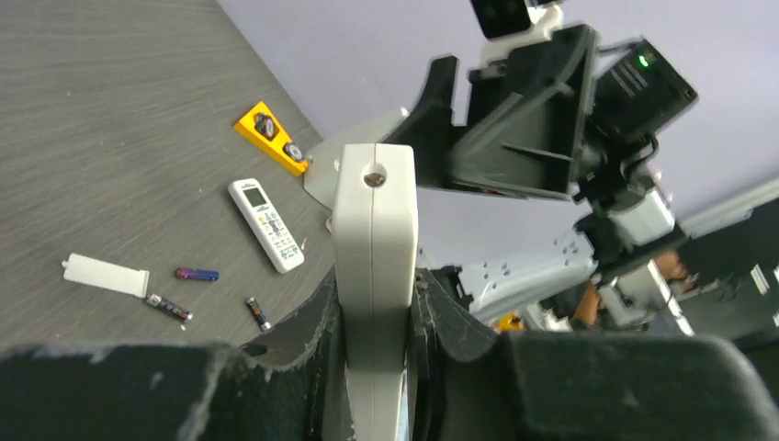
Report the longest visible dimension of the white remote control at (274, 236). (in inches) 5.2 in
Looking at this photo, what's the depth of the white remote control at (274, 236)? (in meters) 0.505 m
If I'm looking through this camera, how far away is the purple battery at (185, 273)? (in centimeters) 39.2 cm
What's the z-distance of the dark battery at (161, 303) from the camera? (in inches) 14.1 in
